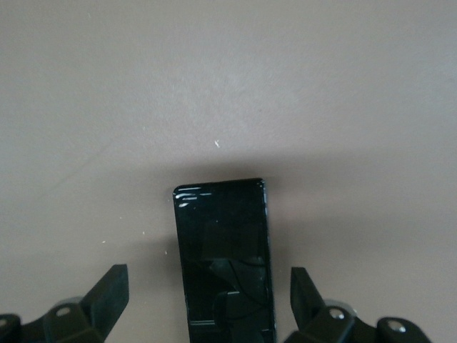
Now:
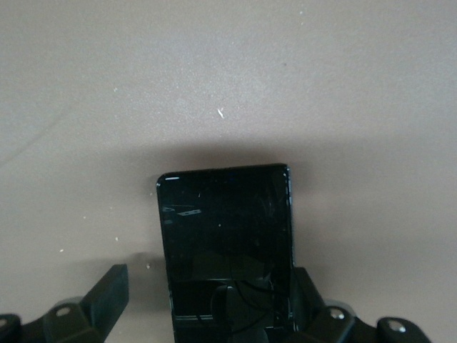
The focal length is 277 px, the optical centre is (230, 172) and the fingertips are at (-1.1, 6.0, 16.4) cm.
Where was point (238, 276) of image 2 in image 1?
[237, 256]
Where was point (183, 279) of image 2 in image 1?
[194, 259]
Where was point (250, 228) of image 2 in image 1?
[238, 224]
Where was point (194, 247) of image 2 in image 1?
[199, 237]
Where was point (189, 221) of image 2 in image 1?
[196, 219]
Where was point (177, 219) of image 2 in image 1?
[187, 217]
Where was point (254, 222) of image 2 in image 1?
[241, 219]
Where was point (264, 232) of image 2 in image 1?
[248, 227]
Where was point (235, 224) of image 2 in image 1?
[227, 221]
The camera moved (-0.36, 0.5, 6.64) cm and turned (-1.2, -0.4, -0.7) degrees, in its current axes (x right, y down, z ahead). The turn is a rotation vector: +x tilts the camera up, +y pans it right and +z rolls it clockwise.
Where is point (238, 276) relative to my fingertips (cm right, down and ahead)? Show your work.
Same point in image 1: (237, 256)
Lens distortion: small
Without the rotation = (237, 256) rotated by (1.2, 0.4, 0.7) degrees = (238, 250)
Parallax in y = 250 − 276 = -26 px
Pixels from centre = 250 − 172 = 78 px
Depth = (focal length × move down − pixels from centre × move ahead) ÷ parallax = (277 × 0.5 − 78 × 6.64) ÷ (-26) = (138.5 − 517.92) ÷ (-26) = -379.42 ÷ (-26) = 14.6 cm
Right of the camera = (x − centre x) × depth ÷ focal length = (238 − 230) × 14.6 ÷ 277 = 0.4 cm
Down from the camera = (y − centre y) × depth ÷ focal length = (276 − 172) × 14.6 ÷ 277 = 5.5 cm
From the fingertips = (right, down, depth) − fingertips = (0.4, 5.5, 14.6) − (-1.1, 6.0, 16.4) = (1.5, -0.5, -1.8) cm
Between the fingers? yes
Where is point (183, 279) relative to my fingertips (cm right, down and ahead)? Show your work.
Same point in image 1: (194, 259)
Lens distortion: small
Without the rotation = (194, 259) rotated by (1.2, 0.4, 0.7) degrees = (195, 252)
Parallax in y = 252 − 279 = -27 px
Pixels from centre = 252 − 172 = 80 px
Depth = (focal length × move down − pixels from centre × move ahead) ÷ parallax = (277 × 0.5 − 80 × 6.64) ÷ (-27) = (138.5 − 531.2) ÷ (-27) = -392.7 ÷ (-27) = 14.5 cm
Right of the camera = (x − centre x) × depth ÷ focal length = (183 − 230) × 14.5 ÷ 277 = -2.5 cm
Down from the camera = (y − centre y) × depth ÷ focal length = (279 − 172) × 14.5 ÷ 277 = 5.6 cm
From the fingertips = (right, down, depth) − fingertips = (-2.5, 5.6, 14.5) − (-1.1, 6.0, 16.4) = (-1.4, -0.4, -1.9) cm
Between the fingers? yes
